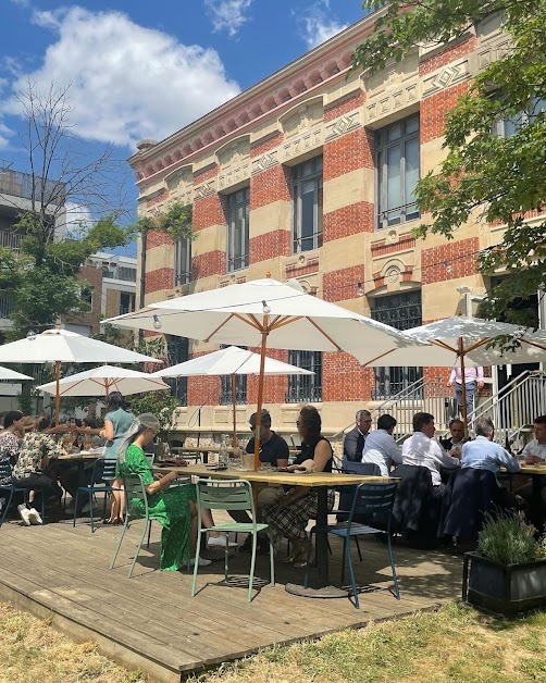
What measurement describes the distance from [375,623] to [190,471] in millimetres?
2486

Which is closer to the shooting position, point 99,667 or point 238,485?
point 99,667

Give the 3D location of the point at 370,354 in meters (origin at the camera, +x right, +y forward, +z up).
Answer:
(1.26, 9.26, -0.16)

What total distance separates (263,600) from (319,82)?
15.2 meters

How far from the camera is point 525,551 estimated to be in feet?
17.8

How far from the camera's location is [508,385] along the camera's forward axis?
12.7 metres

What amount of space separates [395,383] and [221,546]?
8.81 meters

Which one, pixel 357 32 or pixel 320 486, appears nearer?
pixel 320 486

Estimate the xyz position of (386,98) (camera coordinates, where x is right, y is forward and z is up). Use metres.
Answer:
(2.58, 16.23, 5.51)

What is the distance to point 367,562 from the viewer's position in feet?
23.9

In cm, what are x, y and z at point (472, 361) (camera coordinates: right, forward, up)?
(292, 1049, -29)

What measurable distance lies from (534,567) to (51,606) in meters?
3.65

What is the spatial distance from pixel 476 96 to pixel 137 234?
1796 centimetres

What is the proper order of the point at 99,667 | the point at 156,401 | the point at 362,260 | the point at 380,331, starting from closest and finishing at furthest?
the point at 99,667 < the point at 380,331 < the point at 362,260 < the point at 156,401

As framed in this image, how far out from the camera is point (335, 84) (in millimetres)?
17562

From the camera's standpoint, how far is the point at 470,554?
566 centimetres

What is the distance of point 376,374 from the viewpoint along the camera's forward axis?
16094 mm

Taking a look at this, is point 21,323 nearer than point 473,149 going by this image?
No

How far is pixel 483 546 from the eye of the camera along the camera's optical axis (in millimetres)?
5520

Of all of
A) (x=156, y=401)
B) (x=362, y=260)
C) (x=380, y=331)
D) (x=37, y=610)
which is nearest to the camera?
(x=37, y=610)

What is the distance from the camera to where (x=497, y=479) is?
7789 mm

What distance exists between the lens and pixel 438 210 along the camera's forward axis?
28.5 ft

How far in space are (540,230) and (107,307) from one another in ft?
136
